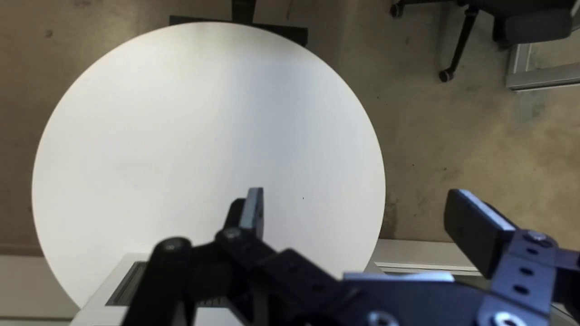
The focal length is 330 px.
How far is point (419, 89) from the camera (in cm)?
168.2
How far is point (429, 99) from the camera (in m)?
1.697
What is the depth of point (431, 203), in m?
1.772
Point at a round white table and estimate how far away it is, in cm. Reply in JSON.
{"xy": [204, 136], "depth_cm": 82.7}
